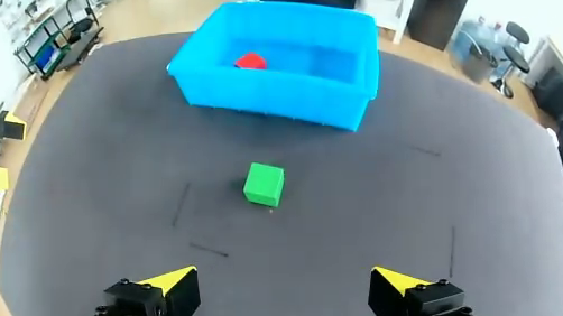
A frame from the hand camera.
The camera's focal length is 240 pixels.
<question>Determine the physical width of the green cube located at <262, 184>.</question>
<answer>3.5 centimetres.</answer>
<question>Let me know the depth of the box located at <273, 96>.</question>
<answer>23.7 centimetres.</answer>
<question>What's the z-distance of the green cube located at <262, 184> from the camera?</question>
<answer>21.3 centimetres.</answer>
